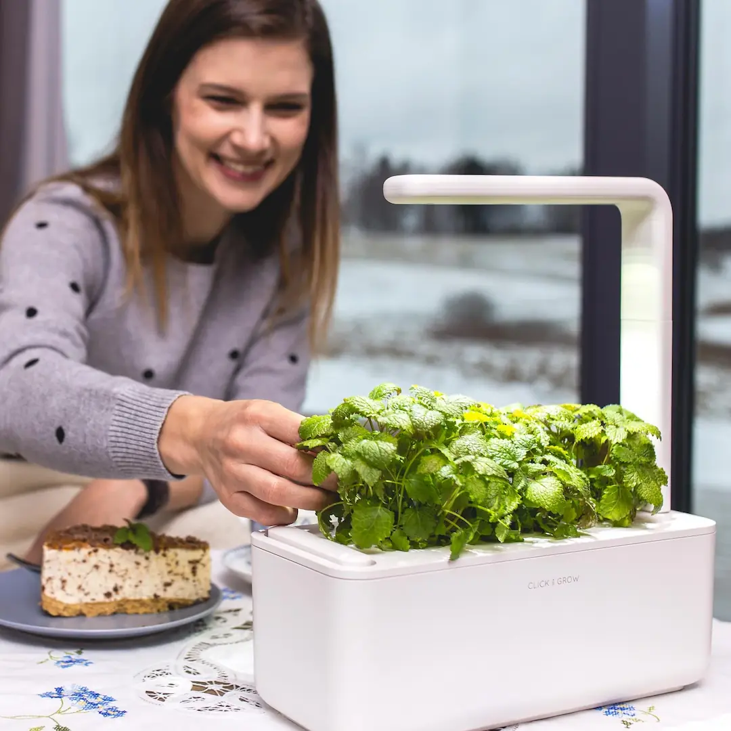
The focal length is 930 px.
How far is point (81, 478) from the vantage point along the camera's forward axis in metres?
1.62

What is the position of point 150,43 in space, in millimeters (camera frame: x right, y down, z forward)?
(-353, -529, 1533)

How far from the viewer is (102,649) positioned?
96cm

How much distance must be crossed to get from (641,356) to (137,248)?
934 millimetres

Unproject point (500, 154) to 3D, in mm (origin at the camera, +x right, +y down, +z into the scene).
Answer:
(359, -560, 2480)

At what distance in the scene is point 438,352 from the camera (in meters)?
2.64

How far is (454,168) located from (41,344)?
1562 mm

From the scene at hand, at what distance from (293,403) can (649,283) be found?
0.93 m

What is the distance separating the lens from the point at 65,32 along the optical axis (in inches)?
113

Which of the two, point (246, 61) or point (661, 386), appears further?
point (246, 61)

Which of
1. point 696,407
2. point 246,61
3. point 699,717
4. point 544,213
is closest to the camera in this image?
point 699,717

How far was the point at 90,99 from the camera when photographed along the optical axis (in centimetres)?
287

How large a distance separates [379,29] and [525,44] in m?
0.44

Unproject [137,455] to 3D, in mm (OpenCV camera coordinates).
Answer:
(-258, 102, 1057)

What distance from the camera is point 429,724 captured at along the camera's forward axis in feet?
2.37

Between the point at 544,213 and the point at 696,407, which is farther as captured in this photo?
the point at 544,213

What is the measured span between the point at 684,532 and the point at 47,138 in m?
2.43

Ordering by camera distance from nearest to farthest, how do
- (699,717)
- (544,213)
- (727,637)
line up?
(699,717) → (727,637) → (544,213)

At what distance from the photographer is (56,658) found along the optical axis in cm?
93

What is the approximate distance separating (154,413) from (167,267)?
2.17 feet

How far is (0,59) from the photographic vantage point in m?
2.76

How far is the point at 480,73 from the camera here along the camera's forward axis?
2.48 m
